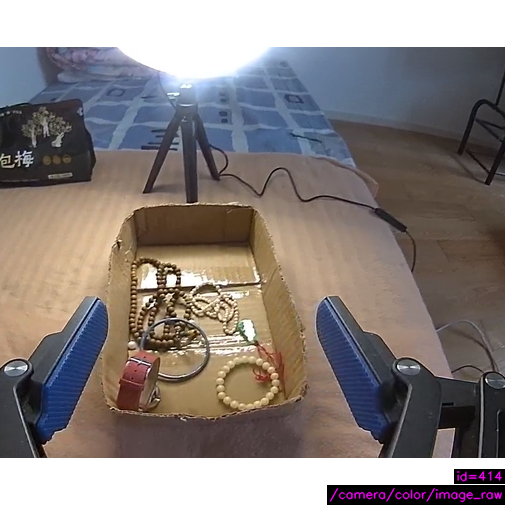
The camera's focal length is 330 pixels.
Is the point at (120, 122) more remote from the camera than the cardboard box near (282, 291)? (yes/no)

yes

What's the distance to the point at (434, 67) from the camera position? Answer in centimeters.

approx. 149.2 centimeters

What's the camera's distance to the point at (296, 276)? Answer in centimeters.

approx. 43.5 centimeters

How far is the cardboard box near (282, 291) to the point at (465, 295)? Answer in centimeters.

approx. 84.2 centimeters

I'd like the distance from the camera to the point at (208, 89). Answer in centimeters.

approx. 98.5 centimeters

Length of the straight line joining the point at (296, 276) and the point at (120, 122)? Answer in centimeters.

approx. 62.1 centimeters

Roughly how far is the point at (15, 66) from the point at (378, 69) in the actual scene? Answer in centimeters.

approx. 173.2 centimeters

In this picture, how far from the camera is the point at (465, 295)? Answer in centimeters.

approx. 88.0 centimeters

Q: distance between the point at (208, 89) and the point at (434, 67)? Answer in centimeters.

approx. 142.7 centimeters

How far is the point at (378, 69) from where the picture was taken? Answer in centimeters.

approx. 152.4 centimeters

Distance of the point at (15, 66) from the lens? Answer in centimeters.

approx. 75.3 centimeters

